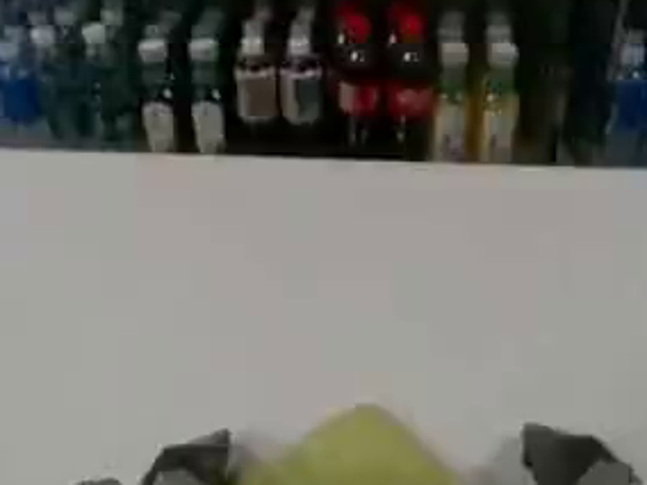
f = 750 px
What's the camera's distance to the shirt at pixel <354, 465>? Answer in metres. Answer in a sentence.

From where the picture was taken, the shirt at pixel <354, 465> is about 0.213 m away.

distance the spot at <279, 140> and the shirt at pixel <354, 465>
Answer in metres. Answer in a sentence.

Taking depth into account, the spot at <279, 140> and the shirt at pixel <354, 465> are 0.926 m apart.

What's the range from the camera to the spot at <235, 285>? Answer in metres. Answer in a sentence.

The distance between the lens and the spot at <235, 285> is 0.286 m.

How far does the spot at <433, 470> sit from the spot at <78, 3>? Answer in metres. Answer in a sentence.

The direct distance between the spot at <78, 3> and the spot at <433, 470> works out to 1.097 m.

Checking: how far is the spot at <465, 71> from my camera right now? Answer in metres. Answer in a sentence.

The camera is separated from the spot at <465, 71> by 1.054 m.

